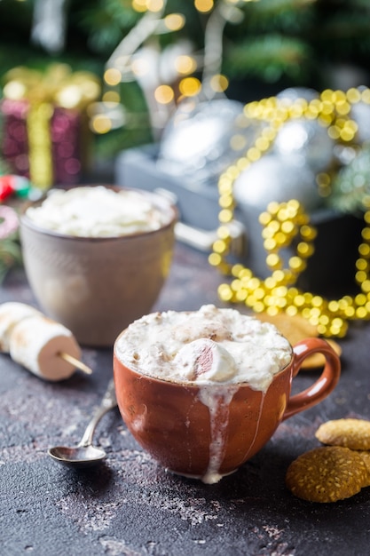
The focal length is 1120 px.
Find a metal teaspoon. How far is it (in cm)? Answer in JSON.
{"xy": [86, 441], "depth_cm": 63.2}
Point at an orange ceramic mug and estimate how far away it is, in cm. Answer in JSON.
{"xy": [220, 424], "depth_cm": 57.9}
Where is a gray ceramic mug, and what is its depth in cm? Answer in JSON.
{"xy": [98, 274], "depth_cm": 71.8}
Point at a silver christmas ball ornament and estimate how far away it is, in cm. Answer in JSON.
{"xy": [206, 139], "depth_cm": 89.6}
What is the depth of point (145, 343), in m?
0.604
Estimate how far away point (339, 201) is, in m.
0.832
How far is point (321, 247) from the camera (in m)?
0.832
